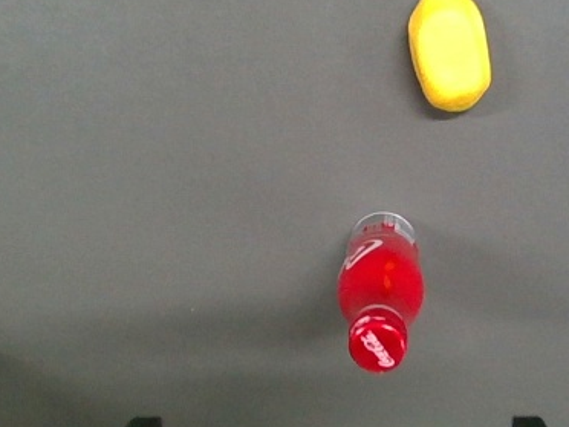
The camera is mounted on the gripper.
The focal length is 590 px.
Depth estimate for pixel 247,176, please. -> Its depth is about 45.6 cm.
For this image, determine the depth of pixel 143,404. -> It's 51.0 cm away.
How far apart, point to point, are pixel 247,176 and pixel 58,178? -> About 14.5 cm, straight-line.
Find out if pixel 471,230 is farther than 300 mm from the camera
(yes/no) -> Yes
